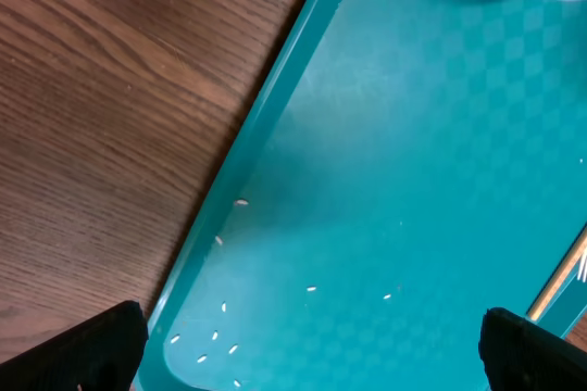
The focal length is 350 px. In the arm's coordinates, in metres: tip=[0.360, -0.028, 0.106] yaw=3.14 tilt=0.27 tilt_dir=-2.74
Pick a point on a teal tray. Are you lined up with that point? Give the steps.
Teal tray: pixel (439, 139)
Where the gripper would land: (262, 190)
Error right in the image ≈ 0.106 m
Error up in the image ≈ 0.025 m
Image right, in the arm's axes = (cos(yaw), sin(yaw)) = (cos(3.14), sin(3.14)) = (-1.000, 0.002)
Image up, in the arm's axes = (-sin(yaw), cos(yaw)) = (-0.002, -1.000)
Move = error right · image right + error up · image up = 0.106 · (-1.000, 0.002) + 0.025 · (-0.002, -1.000) = (-0.106, -0.025) m
Target = tip + move = (0.360, -0.028) + (-0.106, -0.025) = (0.254, -0.053) m
Length of the move = √((-0.106)² + (-0.025)²) = 0.109 m
Lined up (within 0.02 m)? 0.109 ≥ 0.02, so no
